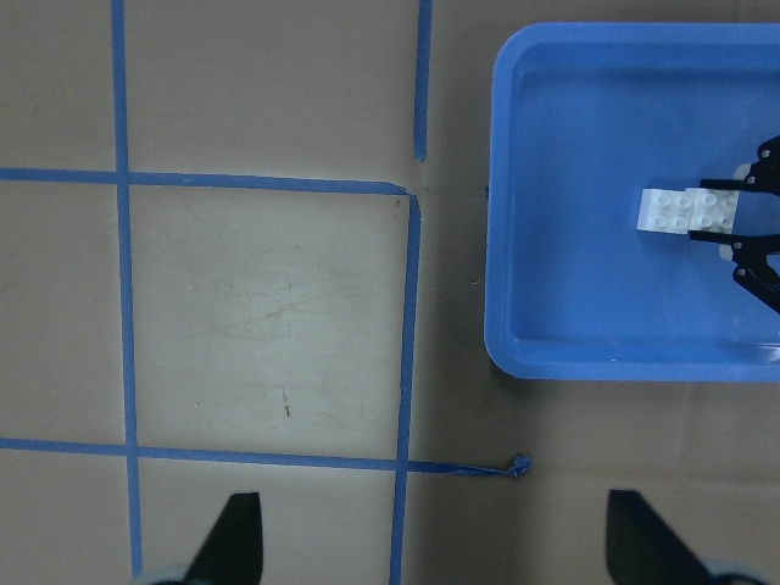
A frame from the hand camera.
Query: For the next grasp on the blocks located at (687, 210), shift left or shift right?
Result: right
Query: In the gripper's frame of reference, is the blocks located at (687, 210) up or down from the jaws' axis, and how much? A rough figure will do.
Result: 9 centimetres up
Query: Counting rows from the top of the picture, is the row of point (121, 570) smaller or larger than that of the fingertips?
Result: larger
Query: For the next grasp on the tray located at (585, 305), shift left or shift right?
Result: right
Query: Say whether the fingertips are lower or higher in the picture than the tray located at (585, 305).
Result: lower
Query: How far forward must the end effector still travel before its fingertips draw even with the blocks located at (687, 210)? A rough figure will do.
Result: approx. 28 centimetres
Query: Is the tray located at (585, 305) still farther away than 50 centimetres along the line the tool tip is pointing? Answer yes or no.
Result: no
